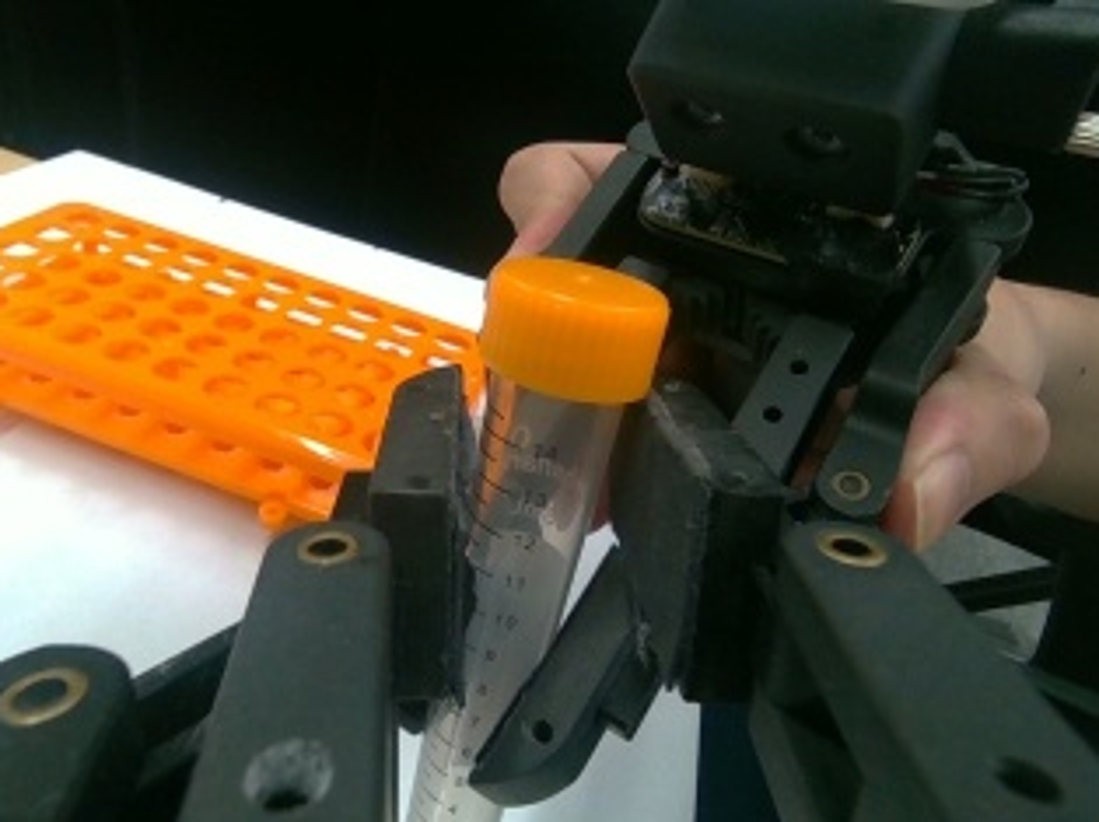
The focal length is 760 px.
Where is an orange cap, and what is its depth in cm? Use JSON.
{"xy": [572, 316], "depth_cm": 7.6}
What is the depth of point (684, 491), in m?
0.079
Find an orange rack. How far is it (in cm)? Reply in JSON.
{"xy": [208, 358], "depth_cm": 31.0}
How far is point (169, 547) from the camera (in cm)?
29.1
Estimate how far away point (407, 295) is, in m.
0.476
